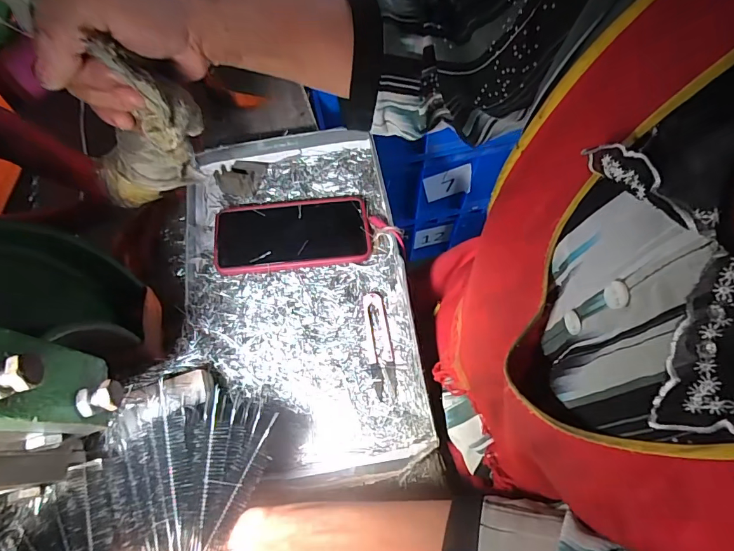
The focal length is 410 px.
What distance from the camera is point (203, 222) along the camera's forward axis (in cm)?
46.3

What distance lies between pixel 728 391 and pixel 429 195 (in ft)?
2.618

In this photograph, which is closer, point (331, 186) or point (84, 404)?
point (84, 404)

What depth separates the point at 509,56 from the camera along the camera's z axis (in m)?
0.264

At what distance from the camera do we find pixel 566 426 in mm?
201

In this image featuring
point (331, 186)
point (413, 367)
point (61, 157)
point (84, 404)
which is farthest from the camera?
point (331, 186)

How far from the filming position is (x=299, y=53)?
281 mm

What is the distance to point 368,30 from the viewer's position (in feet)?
0.942

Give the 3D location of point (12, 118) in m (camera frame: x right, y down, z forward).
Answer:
(-0.221, -0.098, 0.257)

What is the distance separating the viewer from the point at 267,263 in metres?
0.421

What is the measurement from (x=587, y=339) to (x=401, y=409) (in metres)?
0.211

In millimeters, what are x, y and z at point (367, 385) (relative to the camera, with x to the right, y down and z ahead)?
(1, 102, 387)

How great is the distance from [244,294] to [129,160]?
0.163 metres

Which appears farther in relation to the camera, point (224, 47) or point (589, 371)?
point (224, 47)

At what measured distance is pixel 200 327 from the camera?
1.262ft

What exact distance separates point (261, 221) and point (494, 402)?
0.293 metres

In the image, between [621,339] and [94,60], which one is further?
[94,60]

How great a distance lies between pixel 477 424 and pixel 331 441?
0.135m

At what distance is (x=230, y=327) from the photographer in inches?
15.39

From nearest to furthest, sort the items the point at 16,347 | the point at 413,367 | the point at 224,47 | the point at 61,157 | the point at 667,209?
the point at 667,209
the point at 16,347
the point at 224,47
the point at 61,157
the point at 413,367

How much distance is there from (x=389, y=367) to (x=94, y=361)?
239 millimetres

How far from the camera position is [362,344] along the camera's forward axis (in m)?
0.404

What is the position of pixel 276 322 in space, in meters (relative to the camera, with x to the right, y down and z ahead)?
(-0.088, 0.046, 0.402)
